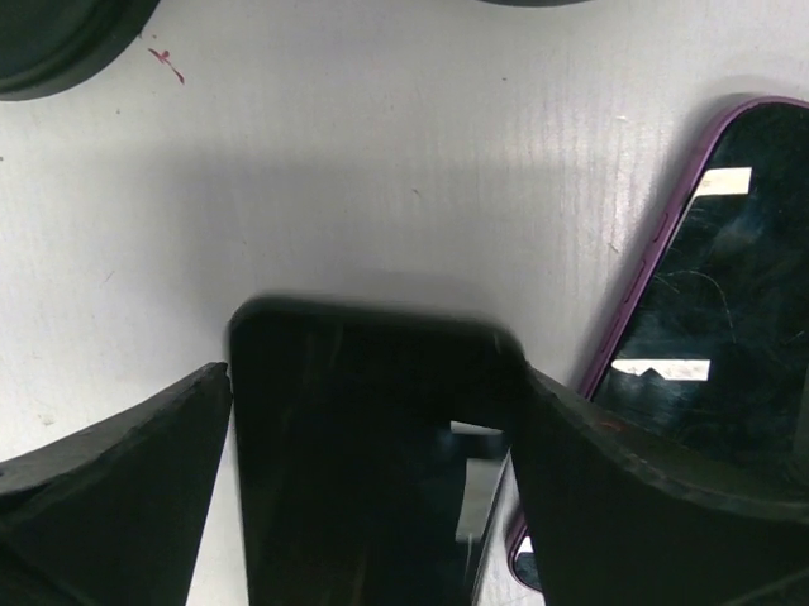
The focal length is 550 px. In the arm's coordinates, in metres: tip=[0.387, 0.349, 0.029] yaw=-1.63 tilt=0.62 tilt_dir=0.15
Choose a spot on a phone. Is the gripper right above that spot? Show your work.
Phone: at (751, 362)
Spot straight below the gripper: (371, 368)
Error right in the image ≈ 0.097 m
Error up in the image ≈ 0.006 m
Image right, in the arm's axes = (cos(yaw), sin(yaw)) = (cos(-1.63), sin(-1.63)) = (-0.059, -0.998)
Image up, in the arm's axes = (-sin(yaw), cos(yaw)) = (0.998, -0.059)
Move = error right × image right + error up × image up = 0.097 × (-0.059, -0.998) + 0.006 × (0.998, -0.059) = (0.000, -0.097) m
New position = tip + move = (0.387, 0.349) + (0.000, -0.097) = (0.387, 0.252) m
Length of the move = √(0.000² + (-0.097)²) = 0.097 m
Lined up (within 0.02 m)? 0.097 ≥ 0.02, so no
